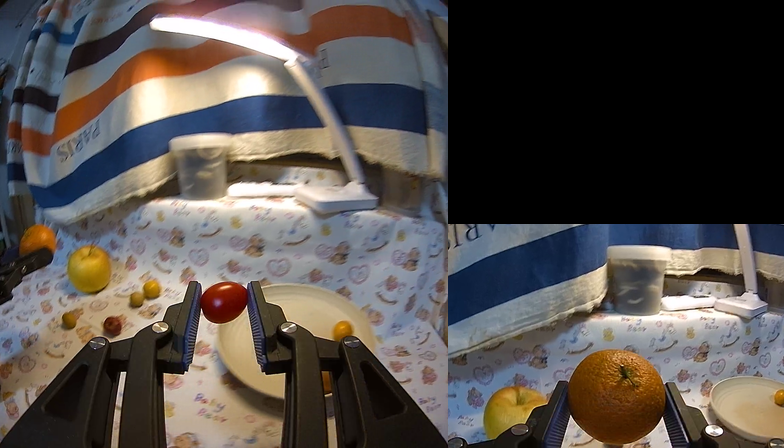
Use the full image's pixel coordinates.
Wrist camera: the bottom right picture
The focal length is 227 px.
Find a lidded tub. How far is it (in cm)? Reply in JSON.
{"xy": [638, 279], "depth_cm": 33.2}
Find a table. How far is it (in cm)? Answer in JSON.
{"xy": [689, 347], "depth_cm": 35.4}
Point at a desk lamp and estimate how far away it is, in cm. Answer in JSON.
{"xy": [741, 237], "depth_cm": 35.1}
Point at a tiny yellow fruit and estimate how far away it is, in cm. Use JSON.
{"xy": [780, 397], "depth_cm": 30.2}
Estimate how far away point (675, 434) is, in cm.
8.3
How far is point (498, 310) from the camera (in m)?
0.254
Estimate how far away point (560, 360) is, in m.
0.323
